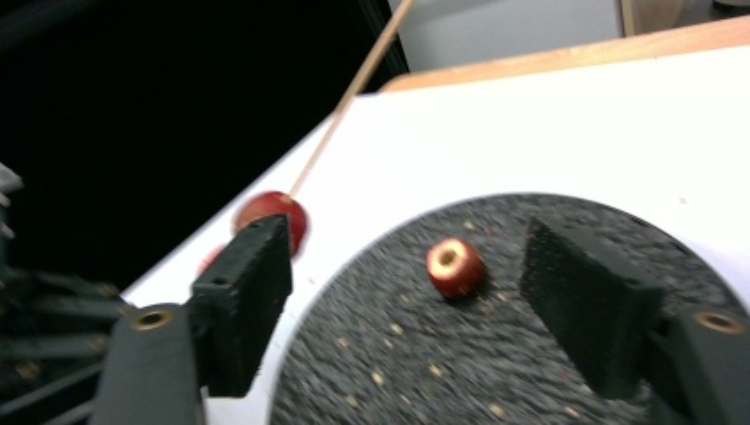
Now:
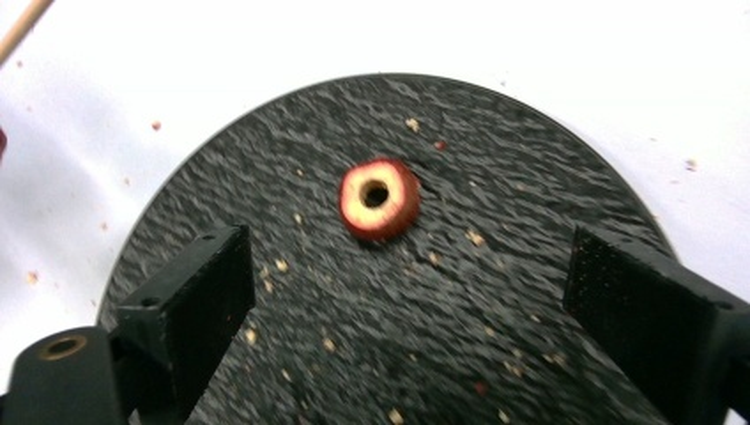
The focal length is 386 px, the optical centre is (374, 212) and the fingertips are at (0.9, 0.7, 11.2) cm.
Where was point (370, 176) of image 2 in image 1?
[444, 247]
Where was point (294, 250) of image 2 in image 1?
[406, 316]
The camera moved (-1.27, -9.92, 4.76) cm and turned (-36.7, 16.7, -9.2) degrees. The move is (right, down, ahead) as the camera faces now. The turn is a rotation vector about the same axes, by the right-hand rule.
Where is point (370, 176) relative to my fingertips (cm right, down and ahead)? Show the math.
Same point in image 1: (444, 247)
Lens distortion: small
Corrected for the turn = (444, 247) rotated by (36.7, -16.7, 9.2) degrees = (344, -21)
Disparity in y = -21 - 176 = -197 px
Pixels from centre = -21 - 212 = -233 px
Depth = (focal length * move down - pixels from centre * move ahead) / disparity = (386 * (-9.92) - (-233) * 4.76) / (-197) = (-3829.12 - (-1109.08)) / (-197) = -2720.04 / (-197) = 13.8 cm
Right of the camera = (x - centre x) * depth / focal length = (370 - 374) * 13.8 / 386 = -0.1 cm
Down from the camera = (y - centre y) * depth / focal length = (176 - 212) * 13.8 / 386 = -1.3 cm
From the fingertips = (right, down, depth) - fingertips = (-0.1, -1.3, 13.8) - (0.9, 0.7, 11.2) = (-1.0, -2.0, 2.6) cm
Between the fingers? no
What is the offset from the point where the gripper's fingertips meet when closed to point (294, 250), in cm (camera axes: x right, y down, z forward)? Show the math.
Same point in image 1: (406, 316)
Lens distortion: small
Corrected for the turn = (406, 316) rotated by (36.7, -16.7, 9.2) degrees = (291, 52)
Disparity in y = 52 - 250 = -198 px
Pixels from centre = 52 - 212 = -160 px
Depth = (focal length * move down - pixels from centre * move ahead) / disparity = (386 * (-9.92) - (-160) * 4.76) / (-198) = (-3829.12 - (-761.6)) / (-198) = -3067.52 / (-198) = 15.5 cm
Right of the camera = (x - centre x) * depth / focal length = (294 - 374) * 15.5 / 386 = -3.2 cm
Down from the camera = (y - centre y) * depth / focal length = (250 - 212) * 15.5 / 386 = 1.5 cm
From the fingertips = (right, down, depth) - fingertips = (-3.2, 1.5, 15.5) - (0.9, 0.7, 11.2) = (-4.1, 0.8, 4.3) cm
Between the fingers? no
